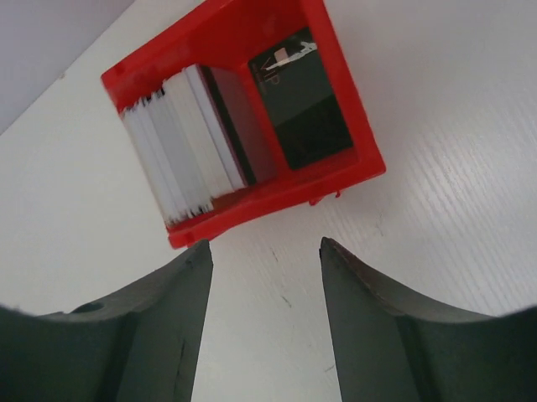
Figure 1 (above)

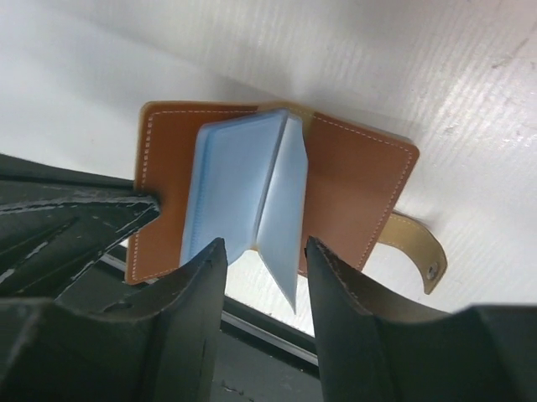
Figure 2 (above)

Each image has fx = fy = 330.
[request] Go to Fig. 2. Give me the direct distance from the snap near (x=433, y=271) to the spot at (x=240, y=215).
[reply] Approx. 0.111 metres.
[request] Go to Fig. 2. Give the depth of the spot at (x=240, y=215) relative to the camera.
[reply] Approx. 0.182 metres.
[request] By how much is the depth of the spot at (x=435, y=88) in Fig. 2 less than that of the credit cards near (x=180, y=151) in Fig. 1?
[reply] 0.058 metres.
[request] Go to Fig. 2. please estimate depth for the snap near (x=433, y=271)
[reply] Approx. 0.181 metres.
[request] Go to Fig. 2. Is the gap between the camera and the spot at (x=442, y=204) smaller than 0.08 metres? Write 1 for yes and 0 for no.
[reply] 0
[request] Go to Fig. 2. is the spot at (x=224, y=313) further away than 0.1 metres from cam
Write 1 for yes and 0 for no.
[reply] 1
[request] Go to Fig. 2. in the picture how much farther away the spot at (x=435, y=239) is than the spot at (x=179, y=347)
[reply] Approx. 0.113 metres.
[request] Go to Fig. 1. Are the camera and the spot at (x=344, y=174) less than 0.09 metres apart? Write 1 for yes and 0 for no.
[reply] 0
